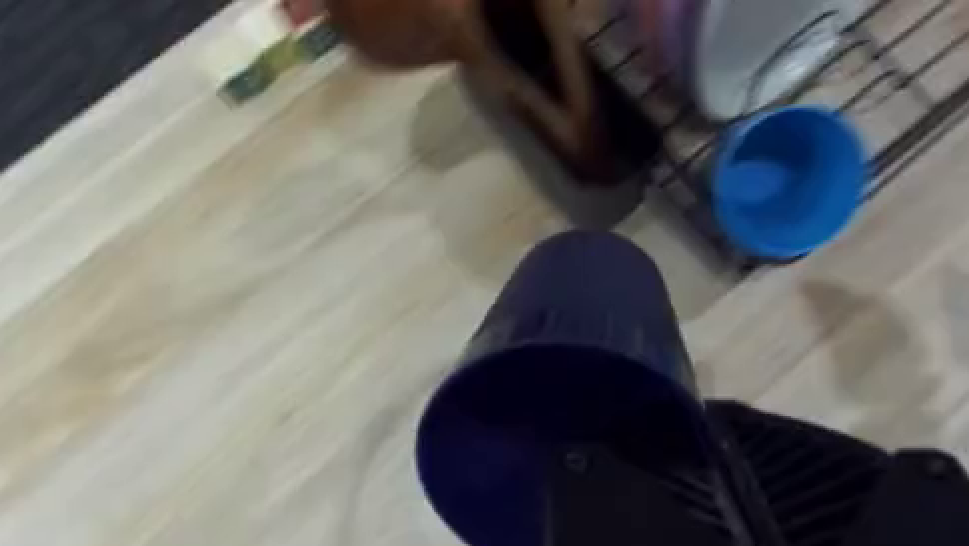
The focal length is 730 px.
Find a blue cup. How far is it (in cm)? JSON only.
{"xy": [790, 167], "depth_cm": 41.9}
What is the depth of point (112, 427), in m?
0.477
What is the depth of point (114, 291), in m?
0.489
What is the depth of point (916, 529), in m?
0.137
